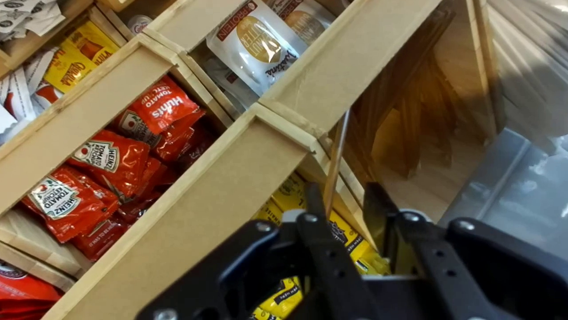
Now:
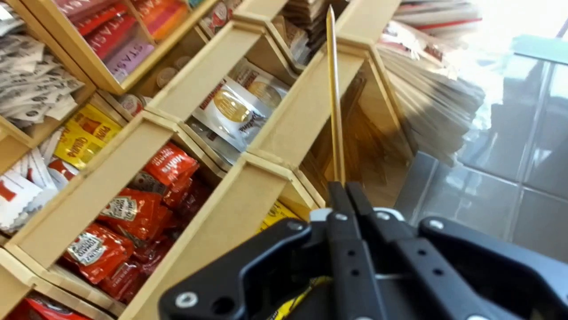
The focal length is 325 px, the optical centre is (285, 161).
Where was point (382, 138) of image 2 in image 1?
[457, 104]
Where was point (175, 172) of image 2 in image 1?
[169, 119]
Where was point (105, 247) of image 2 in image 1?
[80, 200]
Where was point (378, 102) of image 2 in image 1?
[464, 52]
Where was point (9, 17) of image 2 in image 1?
out of view
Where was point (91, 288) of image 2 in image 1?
[55, 249]
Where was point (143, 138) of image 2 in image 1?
[136, 69]
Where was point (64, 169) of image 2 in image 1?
[55, 98]
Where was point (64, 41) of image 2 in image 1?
out of view
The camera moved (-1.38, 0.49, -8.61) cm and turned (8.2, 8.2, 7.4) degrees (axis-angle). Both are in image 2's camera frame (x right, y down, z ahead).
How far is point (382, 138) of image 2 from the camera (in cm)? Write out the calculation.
In image 1: (457, 104)
Lens distortion: small
Corrected for the turn = (457, 104) rotated by (-8.2, -8.2, -7.4) degrees = (394, 136)
Shift in x = 394 - 382 = 12 px
Pixels from centre = 394 - 285 = 109 px
Depth = (focal length × move right - pixels from centre × move ahead) / shift = (325 × (-1.38) - 109 × (-8.61)) / 12 = (-448.5 - (-938.49)) / 12 = 489.99 / 12 = 40.8 cm
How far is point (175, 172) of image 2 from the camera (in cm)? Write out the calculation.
In image 1: (169, 119)
Lens distortion: small
Corrected for the turn = (169, 119) rotated by (-8.2, -8.2, -7.4) degrees = (112, 184)
Shift in x = 112 - 175 = -63 px
Pixels from centre = 112 - 285 = -173 px
Depth = (focal length × move right - pixels from centre × move ahead) / shift = (325 × (-1.38) - (-173) × (-8.61)) / (-63) = (-448.5 - 1489.53) / (-63) = -1938.03 / (-63) = 30.8 cm
